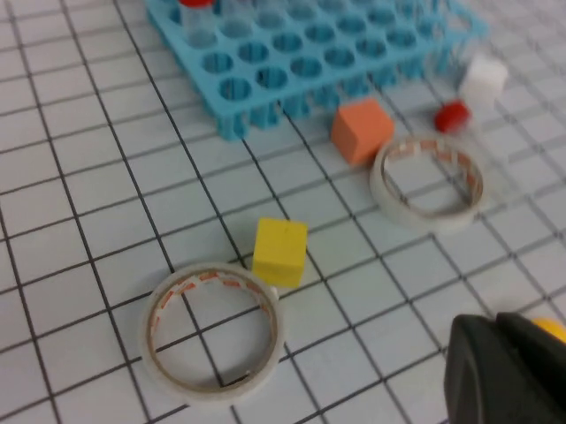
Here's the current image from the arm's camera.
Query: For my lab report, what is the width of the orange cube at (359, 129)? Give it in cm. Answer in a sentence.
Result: I'd say 4.8cm.
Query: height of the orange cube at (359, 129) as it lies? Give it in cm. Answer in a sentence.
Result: I'd say 3.5cm.
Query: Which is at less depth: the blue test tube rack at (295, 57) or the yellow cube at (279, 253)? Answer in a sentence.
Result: It's the yellow cube.
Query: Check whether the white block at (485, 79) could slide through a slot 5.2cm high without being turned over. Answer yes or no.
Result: yes
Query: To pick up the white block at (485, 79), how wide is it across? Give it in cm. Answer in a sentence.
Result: My estimate is 3.7cm.
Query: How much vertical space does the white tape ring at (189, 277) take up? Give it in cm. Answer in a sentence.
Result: I'd say 1.8cm.
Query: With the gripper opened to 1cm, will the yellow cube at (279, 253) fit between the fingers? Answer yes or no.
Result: no
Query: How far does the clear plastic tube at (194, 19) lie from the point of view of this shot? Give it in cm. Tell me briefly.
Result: Maybe 42.0cm.
